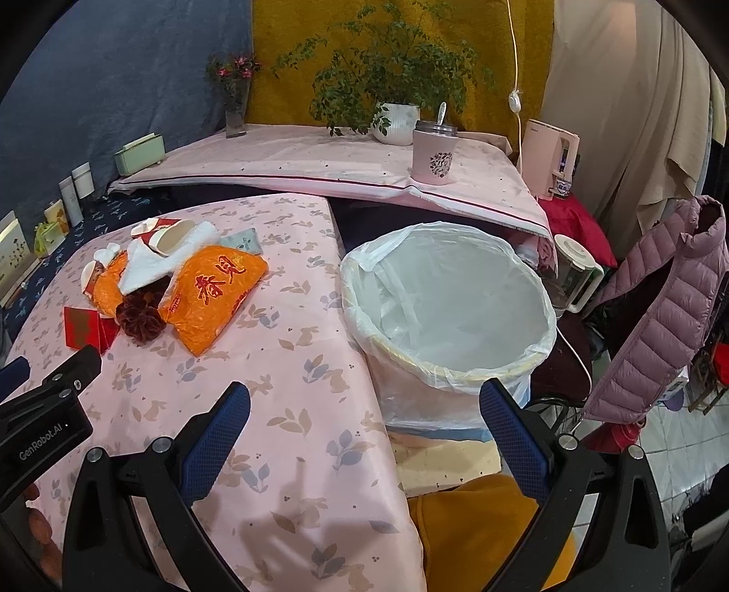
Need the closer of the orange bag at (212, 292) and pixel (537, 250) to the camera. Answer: orange bag at (212, 292)
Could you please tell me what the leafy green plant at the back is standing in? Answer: A white pot
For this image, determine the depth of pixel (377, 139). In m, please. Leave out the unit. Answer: 0.775
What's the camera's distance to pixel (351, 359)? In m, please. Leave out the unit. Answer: 0.237
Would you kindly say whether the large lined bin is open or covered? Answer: It is open
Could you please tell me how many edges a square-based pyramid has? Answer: Eight edges
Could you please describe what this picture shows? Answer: A two-jawed gripper is held over a table with a pink leaf-patterned cloth, where a pile of wrappers and other small items lies near a large bin lined with a white bag, with plants and household items behind.
